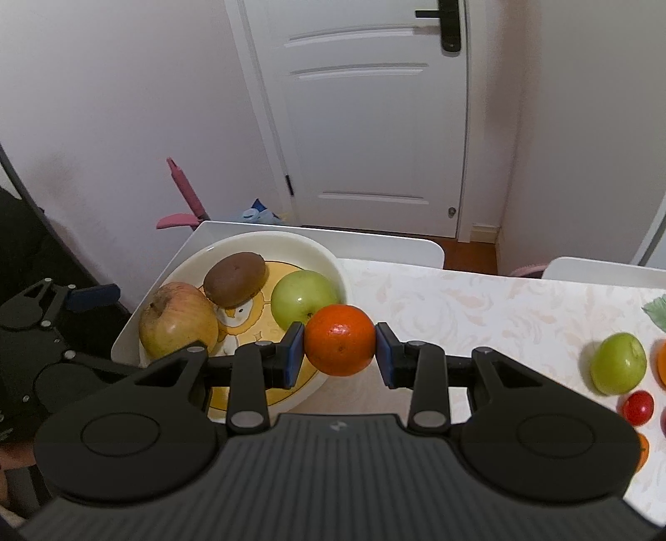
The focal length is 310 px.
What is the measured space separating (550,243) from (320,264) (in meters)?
0.630

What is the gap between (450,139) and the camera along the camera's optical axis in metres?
1.022

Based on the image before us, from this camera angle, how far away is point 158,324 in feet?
0.684

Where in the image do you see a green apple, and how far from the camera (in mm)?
(304, 297), 229 mm

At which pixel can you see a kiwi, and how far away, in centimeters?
[234, 278], 27.1 centimeters

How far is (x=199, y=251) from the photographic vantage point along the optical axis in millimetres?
335

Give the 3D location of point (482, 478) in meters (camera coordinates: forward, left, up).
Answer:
(0.039, -0.025, -0.038)

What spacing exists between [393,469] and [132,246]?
85.9 centimetres

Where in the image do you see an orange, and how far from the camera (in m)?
(339, 340), 0.123 m

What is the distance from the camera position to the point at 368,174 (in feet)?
4.080

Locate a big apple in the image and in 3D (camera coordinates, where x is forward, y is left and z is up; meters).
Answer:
[178,320], at (0.211, 0.120, -0.049)

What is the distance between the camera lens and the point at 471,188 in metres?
1.141

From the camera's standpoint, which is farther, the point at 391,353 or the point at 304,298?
the point at 304,298

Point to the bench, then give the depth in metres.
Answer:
(478, 304), 0.257 metres

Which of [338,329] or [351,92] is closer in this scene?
[338,329]

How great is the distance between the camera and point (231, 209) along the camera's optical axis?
1118 millimetres

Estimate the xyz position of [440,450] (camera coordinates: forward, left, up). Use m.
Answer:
(0.047, -0.019, -0.036)

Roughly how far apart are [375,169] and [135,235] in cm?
91.2

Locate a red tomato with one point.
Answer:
(637, 407)

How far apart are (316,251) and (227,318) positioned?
0.107 metres

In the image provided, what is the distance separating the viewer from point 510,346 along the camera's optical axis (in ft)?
0.730

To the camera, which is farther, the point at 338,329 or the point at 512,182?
the point at 512,182

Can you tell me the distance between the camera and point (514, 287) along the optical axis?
10.23 inches
